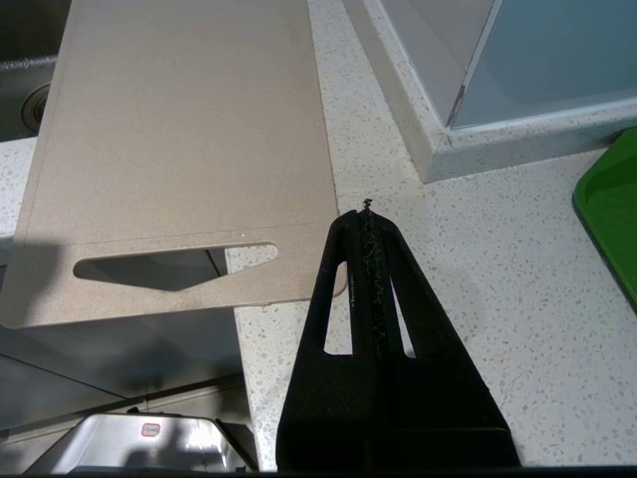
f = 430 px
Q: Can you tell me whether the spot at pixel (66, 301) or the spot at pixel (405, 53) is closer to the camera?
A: spot at pixel (66, 301)
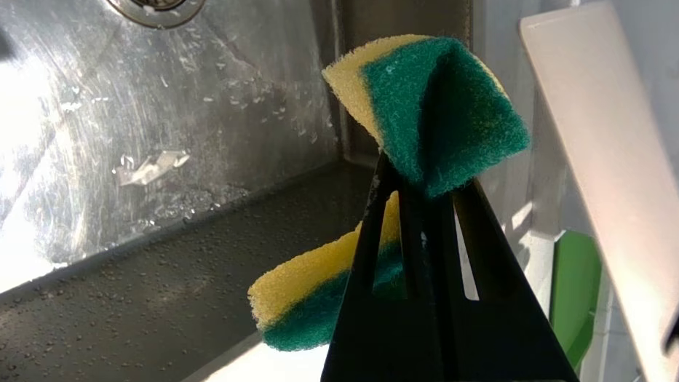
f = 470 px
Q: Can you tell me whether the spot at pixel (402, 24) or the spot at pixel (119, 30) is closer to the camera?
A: spot at pixel (119, 30)
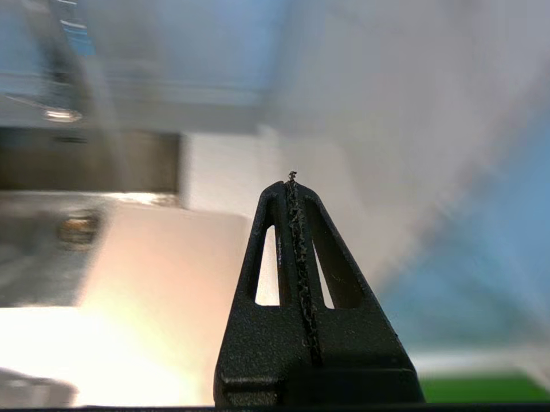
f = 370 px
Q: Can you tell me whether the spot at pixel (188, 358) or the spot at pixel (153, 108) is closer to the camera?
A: spot at pixel (188, 358)
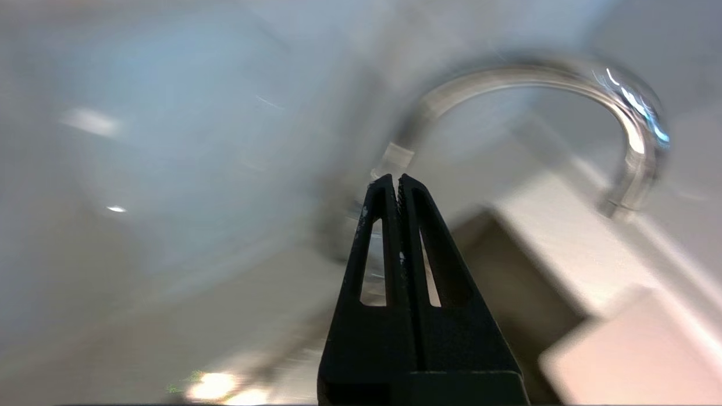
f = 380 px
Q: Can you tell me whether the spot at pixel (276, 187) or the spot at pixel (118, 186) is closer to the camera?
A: spot at pixel (118, 186)
